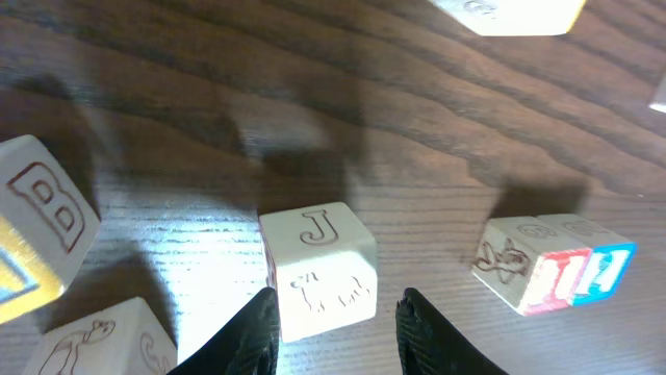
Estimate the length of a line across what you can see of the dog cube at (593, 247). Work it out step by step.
Real size: about 3.7 cm
Endpoints: (582, 218), (612, 294)
Size in the image = sqrt((612 - 582)^2 + (294 - 218)^2) = 82 px
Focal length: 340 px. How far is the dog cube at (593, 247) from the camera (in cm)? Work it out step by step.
Depth = focal length * real size / size in the image = 340 * 3.7 / 82 = 15.3 cm
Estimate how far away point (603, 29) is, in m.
0.135
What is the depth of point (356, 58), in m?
0.104
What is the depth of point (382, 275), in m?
0.143
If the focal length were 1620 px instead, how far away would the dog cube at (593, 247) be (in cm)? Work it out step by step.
Depth = focal length * real size / size in the image = 1620 * 3.7 / 82 = 73.1 cm
